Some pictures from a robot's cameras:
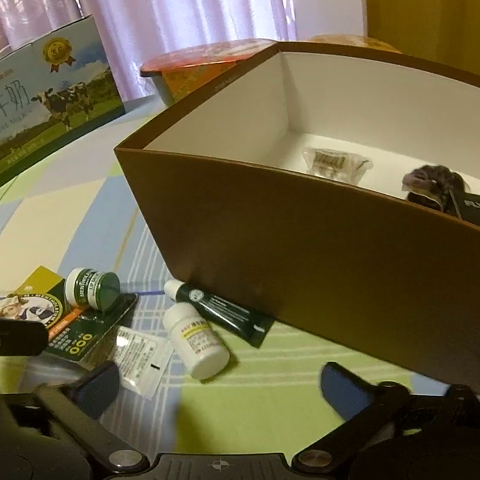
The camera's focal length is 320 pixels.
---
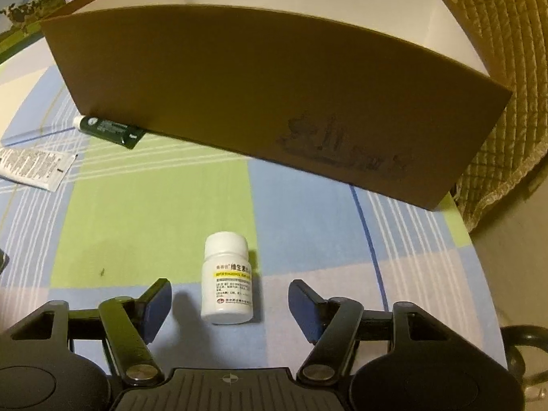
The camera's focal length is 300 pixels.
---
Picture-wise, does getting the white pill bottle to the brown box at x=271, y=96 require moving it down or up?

Up

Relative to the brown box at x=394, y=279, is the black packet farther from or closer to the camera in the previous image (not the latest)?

Farther

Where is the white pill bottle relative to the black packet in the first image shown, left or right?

Left

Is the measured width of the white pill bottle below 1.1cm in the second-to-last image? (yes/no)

No

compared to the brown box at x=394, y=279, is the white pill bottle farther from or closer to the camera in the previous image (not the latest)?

Farther

